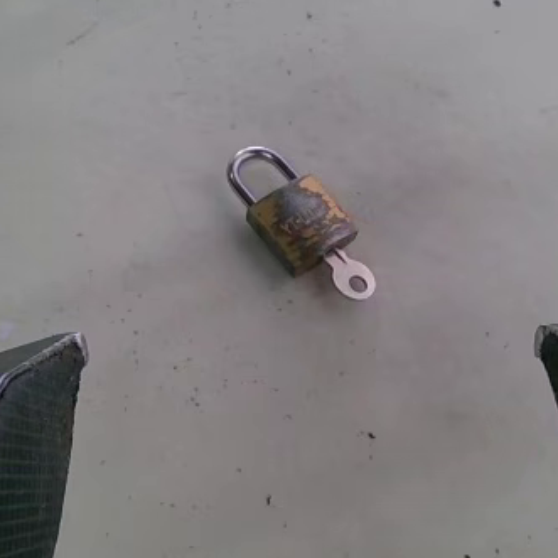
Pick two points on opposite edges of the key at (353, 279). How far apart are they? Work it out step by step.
Physical size ≈ 1.6 cm
Edges: (328, 254), (370, 296)
Size in the image = √((370 - 328)² + (296 - 254)²) = 59 px
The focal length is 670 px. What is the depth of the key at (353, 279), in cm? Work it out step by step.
Depth = focal length · physical size / size in the image = 670 · 1.6 / 59 = 18.2 cm
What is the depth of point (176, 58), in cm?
21.7
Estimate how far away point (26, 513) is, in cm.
7.6
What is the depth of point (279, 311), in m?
0.182
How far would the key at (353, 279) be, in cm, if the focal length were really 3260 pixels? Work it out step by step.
Depth = focal length · physical size / size in the image = 3260 · 1.6 / 59 = 88.4 cm
